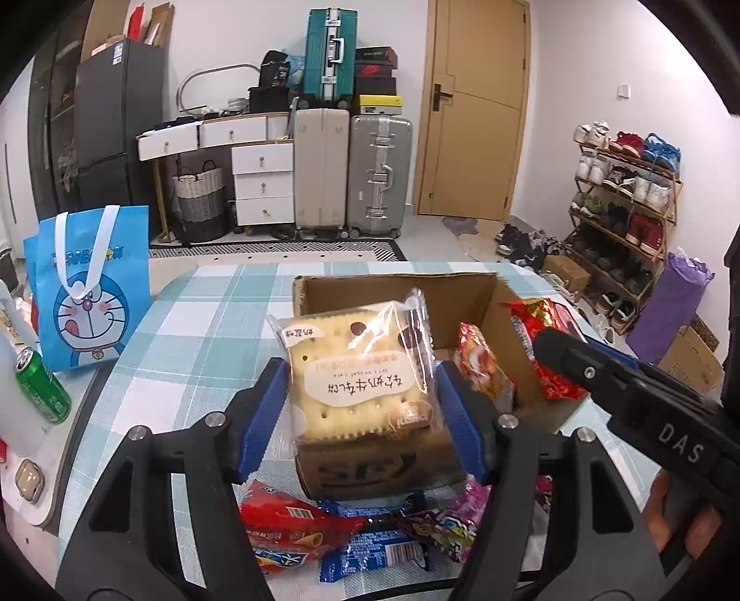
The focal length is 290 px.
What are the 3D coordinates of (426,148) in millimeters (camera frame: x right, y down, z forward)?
(560, -1245, 2231)

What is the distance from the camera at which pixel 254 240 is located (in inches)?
70.19

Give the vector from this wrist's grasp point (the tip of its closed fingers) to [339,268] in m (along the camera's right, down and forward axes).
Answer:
(-0.040, -0.075, 0.373)

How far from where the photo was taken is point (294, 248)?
168.8 centimetres

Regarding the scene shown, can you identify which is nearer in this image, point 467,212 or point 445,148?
point 445,148

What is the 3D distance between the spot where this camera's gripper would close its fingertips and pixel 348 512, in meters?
0.14

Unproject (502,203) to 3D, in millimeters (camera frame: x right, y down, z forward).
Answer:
(1500, -936, 2689)

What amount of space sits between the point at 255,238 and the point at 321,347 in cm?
185.8

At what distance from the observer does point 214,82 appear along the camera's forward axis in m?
1.47

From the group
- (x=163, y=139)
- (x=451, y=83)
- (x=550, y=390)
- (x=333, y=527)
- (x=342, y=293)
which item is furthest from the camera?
(x=451, y=83)

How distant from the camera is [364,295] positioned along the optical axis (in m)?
0.27

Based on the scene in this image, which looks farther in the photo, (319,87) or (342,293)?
(319,87)

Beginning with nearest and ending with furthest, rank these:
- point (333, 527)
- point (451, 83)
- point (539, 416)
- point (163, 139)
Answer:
1. point (333, 527)
2. point (539, 416)
3. point (163, 139)
4. point (451, 83)

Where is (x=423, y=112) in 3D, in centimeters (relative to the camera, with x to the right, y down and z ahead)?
(52.2, -151.3, 203.1)

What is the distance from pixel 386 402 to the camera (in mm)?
108

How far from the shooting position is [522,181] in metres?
2.55

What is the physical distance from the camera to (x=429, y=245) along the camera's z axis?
1.93 meters

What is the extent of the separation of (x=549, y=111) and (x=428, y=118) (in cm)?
127.1

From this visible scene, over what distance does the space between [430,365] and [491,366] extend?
0.11 metres

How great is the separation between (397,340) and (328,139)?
163.8 centimetres

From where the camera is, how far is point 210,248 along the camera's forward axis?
163.3 cm

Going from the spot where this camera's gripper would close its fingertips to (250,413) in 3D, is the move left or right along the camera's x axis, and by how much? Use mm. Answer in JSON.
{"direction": "left", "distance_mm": 34}

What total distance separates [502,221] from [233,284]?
9.784ft

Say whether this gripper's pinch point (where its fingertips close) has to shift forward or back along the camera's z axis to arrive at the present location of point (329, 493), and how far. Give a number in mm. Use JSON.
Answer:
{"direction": "forward", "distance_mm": 37}

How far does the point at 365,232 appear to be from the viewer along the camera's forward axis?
183.3 centimetres

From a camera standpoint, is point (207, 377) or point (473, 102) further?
point (473, 102)

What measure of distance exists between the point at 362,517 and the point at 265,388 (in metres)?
0.15
